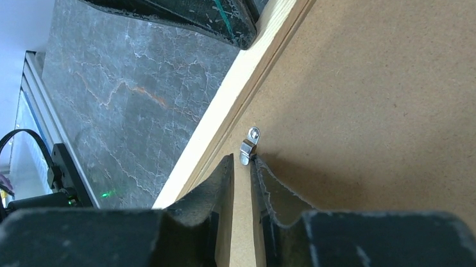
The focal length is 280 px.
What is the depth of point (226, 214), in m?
0.092
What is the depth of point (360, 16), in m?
0.116
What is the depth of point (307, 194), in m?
0.135
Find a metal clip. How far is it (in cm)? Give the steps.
Pixel: (249, 144)
Edges: (242, 163), (255, 126)
Apparent size = √((255 − 242)² + (163 − 126)²) = 39 px
True size ≈ 2.2 cm
Distance from the camera = focal length × true size / apparent size = 280 × 2.2 / 39 = 15.8 cm
